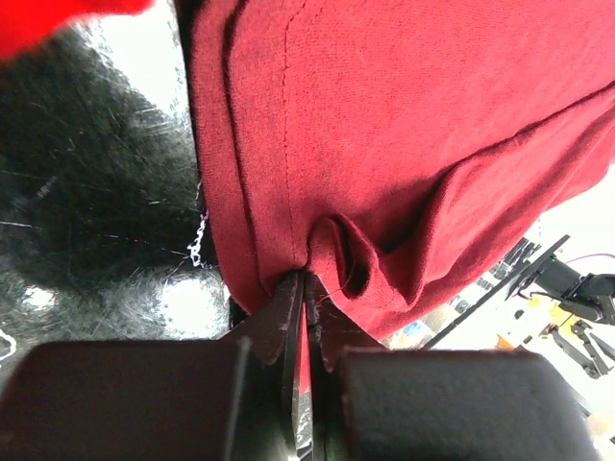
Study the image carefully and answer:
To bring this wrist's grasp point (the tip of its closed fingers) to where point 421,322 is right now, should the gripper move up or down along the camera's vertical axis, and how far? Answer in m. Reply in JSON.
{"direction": "down", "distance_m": 0.071}

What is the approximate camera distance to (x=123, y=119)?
2.89 inches

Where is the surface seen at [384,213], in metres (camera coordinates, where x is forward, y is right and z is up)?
(0.167, 0.034, 0.009)

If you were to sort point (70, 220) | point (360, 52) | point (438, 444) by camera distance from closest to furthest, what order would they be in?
point (438, 444) < point (70, 220) < point (360, 52)

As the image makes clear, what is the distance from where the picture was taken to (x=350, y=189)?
139 mm

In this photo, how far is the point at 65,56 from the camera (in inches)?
2.42

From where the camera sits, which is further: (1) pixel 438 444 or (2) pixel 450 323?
(2) pixel 450 323

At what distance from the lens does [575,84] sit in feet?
0.719

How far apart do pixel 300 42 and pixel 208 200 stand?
0.045 m

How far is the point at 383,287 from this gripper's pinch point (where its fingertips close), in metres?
0.032

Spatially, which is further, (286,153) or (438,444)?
(286,153)

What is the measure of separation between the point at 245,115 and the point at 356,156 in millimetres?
52

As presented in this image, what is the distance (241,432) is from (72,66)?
6.4 cm

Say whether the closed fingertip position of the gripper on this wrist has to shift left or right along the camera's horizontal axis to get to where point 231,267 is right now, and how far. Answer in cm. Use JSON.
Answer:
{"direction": "left", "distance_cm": 2.3}

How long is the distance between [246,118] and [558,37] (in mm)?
163

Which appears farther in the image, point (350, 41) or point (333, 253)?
point (333, 253)

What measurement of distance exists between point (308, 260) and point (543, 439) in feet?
0.372

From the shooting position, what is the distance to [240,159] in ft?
0.315

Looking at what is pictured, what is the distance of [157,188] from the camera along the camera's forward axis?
8.8 cm

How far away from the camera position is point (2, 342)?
0.086 m

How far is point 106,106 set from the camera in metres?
0.070

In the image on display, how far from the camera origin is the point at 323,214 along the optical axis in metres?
0.137

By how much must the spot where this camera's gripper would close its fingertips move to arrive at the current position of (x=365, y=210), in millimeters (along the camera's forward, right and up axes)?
(6, 25, 29)

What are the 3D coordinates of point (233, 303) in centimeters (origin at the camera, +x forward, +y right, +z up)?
(13.7, -2.7, -2.5)

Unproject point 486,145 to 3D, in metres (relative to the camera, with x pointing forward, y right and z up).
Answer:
(0.193, 0.092, 0.046)

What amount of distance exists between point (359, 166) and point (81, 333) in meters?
0.100

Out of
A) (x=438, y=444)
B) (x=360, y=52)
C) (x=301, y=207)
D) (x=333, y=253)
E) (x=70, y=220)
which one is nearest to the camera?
(x=438, y=444)
